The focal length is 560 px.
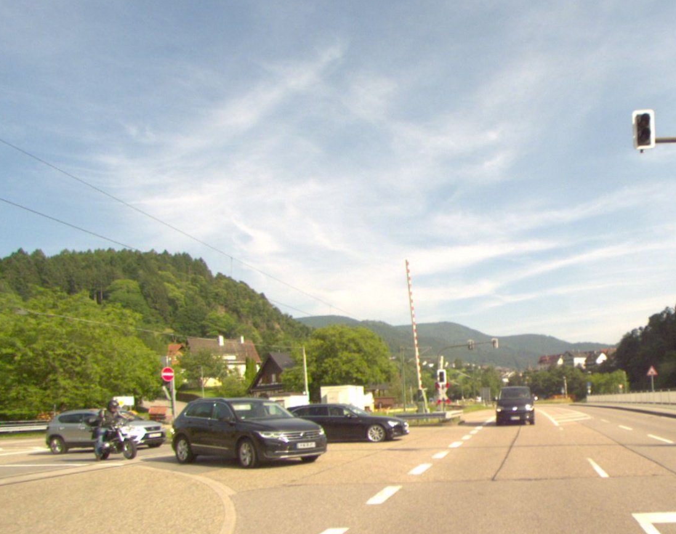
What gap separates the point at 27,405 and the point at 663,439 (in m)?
61.7

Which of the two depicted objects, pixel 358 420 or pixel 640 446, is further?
pixel 358 420

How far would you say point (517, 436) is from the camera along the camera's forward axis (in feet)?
62.8

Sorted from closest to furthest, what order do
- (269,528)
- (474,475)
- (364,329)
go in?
1. (269,528)
2. (474,475)
3. (364,329)

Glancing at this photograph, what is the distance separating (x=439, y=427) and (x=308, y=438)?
15787 mm

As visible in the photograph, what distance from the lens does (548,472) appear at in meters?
11.6

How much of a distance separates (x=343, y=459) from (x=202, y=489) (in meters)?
5.04

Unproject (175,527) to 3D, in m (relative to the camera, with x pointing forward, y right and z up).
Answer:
(8.01, -2.10, -3.48)

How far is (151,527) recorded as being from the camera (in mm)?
8140

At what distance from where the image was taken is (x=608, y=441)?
58.7ft

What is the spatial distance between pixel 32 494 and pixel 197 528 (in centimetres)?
568

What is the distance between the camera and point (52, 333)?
52.3m

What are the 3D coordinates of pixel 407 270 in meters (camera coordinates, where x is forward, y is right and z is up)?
(31.13, 3.88, -0.11)

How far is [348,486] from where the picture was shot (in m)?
10.4

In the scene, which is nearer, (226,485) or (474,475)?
(474,475)

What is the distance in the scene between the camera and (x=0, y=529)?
8756 mm

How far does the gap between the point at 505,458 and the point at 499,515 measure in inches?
272

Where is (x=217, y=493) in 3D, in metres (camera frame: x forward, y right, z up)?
(10.90, -2.13, -4.14)

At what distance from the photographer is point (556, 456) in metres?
14.7

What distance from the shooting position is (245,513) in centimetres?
860

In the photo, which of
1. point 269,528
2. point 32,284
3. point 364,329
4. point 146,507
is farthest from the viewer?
point 364,329

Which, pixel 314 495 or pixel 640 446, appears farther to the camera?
pixel 640 446

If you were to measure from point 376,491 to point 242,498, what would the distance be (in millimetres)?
2256
